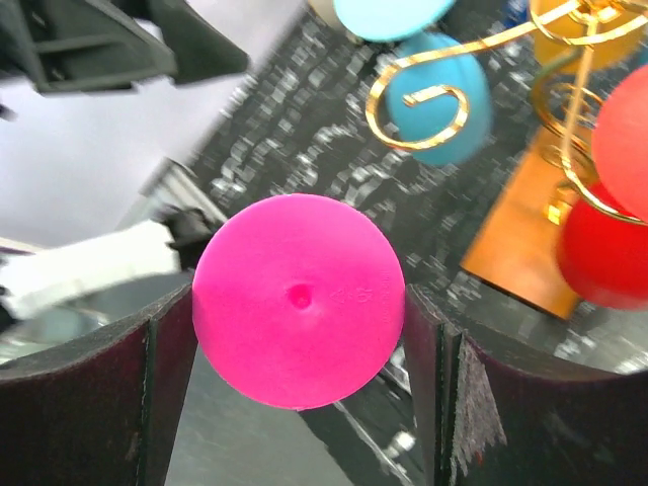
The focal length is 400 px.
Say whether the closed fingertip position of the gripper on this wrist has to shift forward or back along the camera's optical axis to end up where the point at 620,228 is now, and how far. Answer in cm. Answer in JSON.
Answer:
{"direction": "forward", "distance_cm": 5.3}

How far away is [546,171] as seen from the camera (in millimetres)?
463

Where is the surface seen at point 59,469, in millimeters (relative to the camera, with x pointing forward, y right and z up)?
(67, -45, -38)

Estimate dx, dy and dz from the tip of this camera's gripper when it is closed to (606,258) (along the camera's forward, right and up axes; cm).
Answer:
(6.7, 16.3, 1.0)

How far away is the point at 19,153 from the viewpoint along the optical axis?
2.101 feet

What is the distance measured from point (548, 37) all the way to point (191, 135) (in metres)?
0.739

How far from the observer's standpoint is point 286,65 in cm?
75.2

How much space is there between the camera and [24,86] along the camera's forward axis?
0.594 meters

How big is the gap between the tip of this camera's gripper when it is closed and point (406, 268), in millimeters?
399

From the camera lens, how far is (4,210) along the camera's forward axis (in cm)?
67.6

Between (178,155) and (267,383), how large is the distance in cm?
78.2

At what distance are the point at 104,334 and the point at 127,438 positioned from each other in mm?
24

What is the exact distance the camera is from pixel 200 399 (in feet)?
2.050

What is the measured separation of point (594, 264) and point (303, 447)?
0.434m

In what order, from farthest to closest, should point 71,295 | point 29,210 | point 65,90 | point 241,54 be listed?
point 29,210 > point 71,295 > point 241,54 > point 65,90

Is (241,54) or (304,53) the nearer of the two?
(241,54)

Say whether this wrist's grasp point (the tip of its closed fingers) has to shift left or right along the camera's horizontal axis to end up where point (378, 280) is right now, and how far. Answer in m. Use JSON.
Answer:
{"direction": "right", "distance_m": 0.027}

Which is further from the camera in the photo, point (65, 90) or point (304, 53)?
point (304, 53)

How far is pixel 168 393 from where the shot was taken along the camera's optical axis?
109 millimetres

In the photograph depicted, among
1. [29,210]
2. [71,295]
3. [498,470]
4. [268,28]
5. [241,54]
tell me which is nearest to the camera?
[498,470]

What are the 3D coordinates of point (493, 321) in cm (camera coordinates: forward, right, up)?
(46.4, 19.7, -8.7)

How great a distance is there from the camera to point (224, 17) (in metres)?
0.716

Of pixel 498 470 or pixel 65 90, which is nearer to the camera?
pixel 498 470

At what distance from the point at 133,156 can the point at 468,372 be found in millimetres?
816

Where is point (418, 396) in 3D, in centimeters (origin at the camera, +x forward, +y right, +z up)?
(12.4, 2.9, -4.7)

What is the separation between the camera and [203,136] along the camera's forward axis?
80.8 centimetres

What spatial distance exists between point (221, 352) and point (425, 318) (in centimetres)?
6.9
